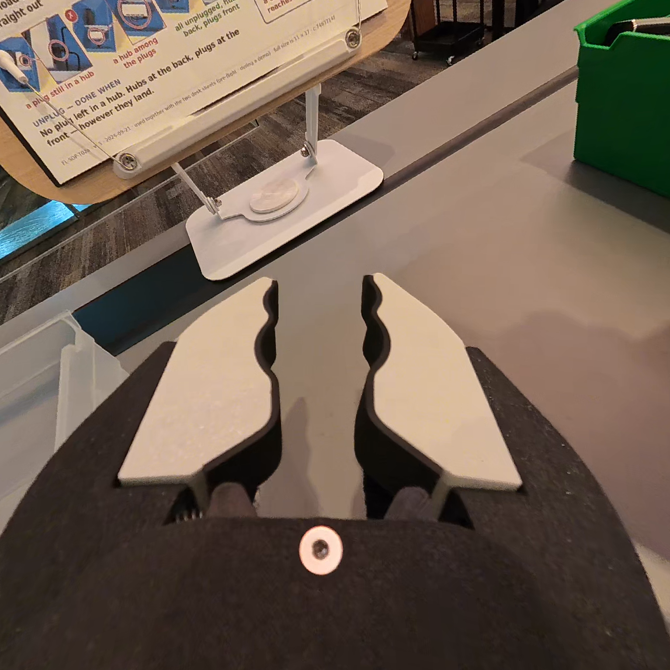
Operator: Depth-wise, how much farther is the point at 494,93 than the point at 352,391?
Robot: 15.4 cm.
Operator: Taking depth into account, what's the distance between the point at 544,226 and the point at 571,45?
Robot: 32.9 cm.
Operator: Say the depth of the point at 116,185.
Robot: 25.5 cm.
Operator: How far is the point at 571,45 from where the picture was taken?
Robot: 41.0 cm.
